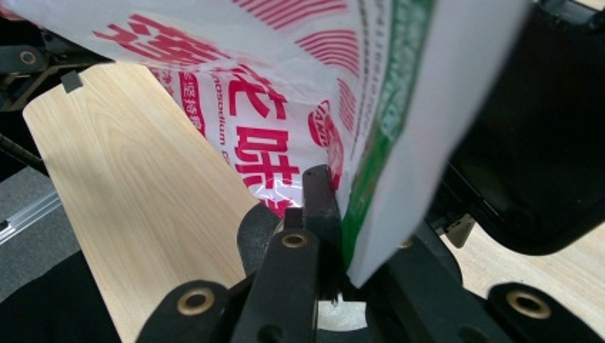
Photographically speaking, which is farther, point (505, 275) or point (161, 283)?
point (161, 283)

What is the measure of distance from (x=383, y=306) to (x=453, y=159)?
72 millimetres

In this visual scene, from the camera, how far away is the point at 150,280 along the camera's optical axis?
0.718 feet

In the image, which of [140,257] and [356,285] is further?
[140,257]

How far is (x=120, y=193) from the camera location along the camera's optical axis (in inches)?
10.73

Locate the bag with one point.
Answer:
(286, 86)

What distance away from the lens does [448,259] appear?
94 mm

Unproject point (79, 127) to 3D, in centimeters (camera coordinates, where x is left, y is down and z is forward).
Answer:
(24.7, -4.8, 34.1)

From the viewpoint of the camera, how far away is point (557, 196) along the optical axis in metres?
0.084

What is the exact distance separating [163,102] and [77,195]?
12.5 cm

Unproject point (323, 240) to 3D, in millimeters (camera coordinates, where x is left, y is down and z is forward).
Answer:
(-5, 18, 79)

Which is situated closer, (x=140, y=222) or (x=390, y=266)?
(x=390, y=266)

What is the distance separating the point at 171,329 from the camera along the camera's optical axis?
0.170 feet

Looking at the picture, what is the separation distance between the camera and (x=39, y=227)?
43.54 inches

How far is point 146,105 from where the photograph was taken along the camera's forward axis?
0.342m

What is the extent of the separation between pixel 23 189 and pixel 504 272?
162.5 cm

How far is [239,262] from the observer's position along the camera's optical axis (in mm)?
214

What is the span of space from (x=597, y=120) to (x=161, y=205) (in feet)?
0.866
